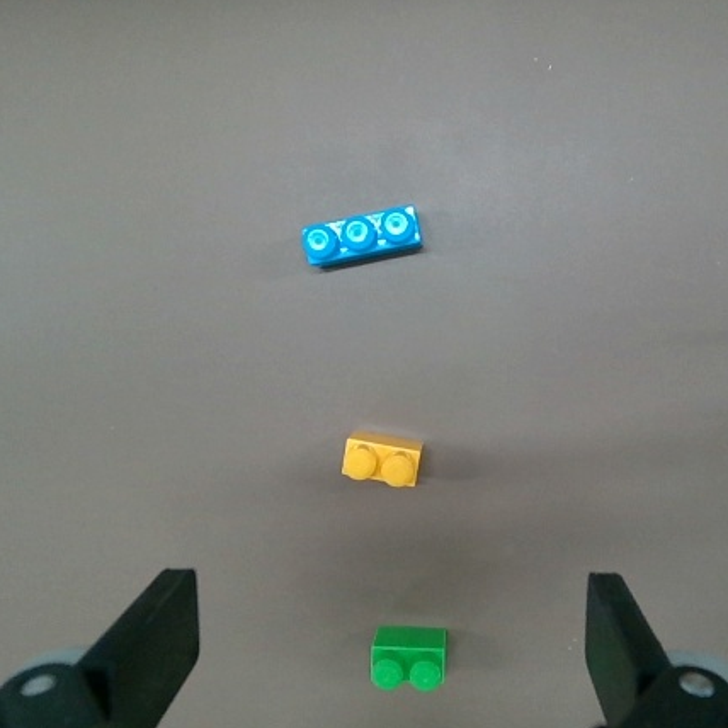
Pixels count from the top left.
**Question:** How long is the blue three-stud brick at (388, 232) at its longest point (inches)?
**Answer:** Best guess, 3.7 in.

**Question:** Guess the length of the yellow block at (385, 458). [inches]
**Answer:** My estimate is 2.4 in.

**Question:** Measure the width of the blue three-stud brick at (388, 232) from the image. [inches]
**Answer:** I'd estimate 1.4 in.

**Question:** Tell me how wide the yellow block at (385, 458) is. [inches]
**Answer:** I'd estimate 1.5 in.

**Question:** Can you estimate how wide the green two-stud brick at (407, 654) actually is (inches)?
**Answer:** Probably around 2.4 in.

